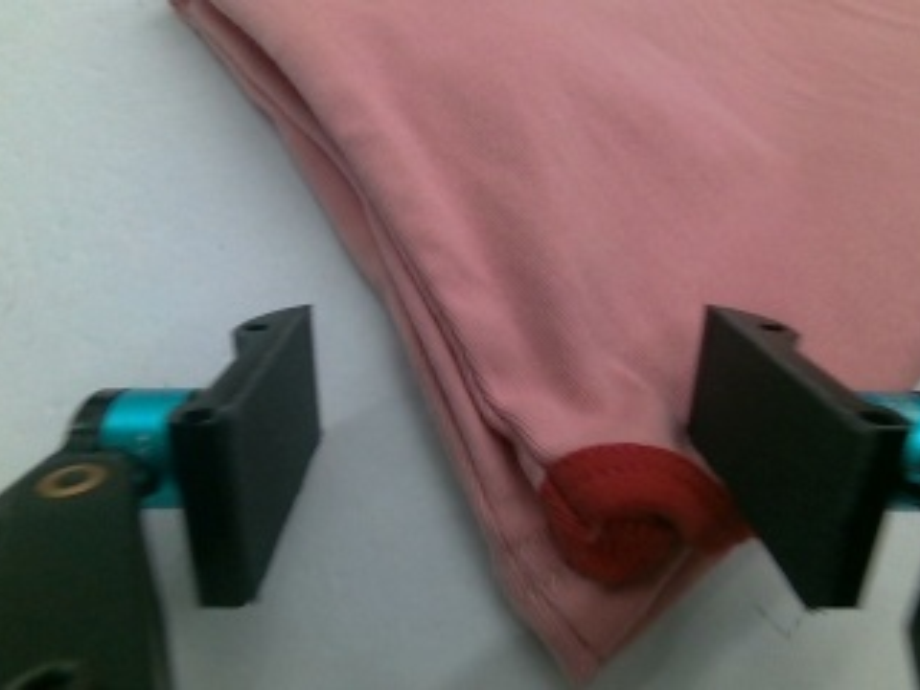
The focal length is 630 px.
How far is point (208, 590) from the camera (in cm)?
6.8
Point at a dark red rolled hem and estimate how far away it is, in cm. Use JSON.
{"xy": [625, 510], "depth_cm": 8.0}
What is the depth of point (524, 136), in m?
0.117
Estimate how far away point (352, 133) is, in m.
0.108
